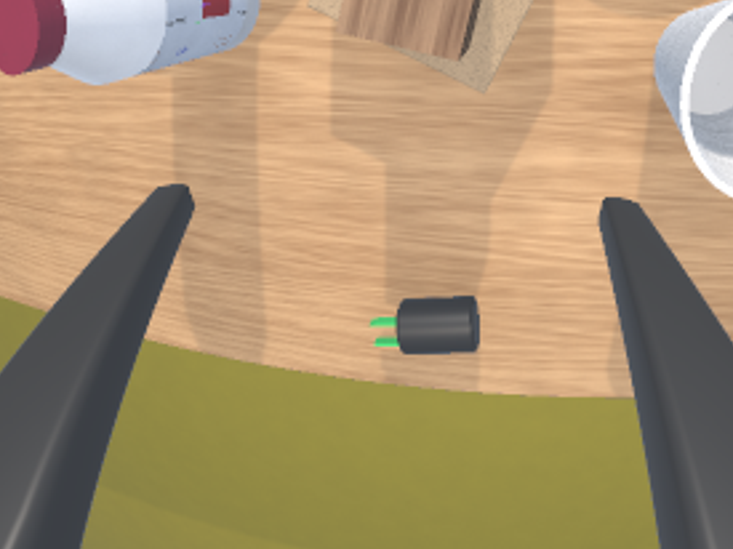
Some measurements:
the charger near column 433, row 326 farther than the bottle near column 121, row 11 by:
0.118 m.
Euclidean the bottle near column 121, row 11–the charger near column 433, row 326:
0.201 m.
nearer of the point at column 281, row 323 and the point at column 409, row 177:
The point at column 409, row 177.
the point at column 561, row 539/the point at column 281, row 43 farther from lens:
The point at column 561, row 539.
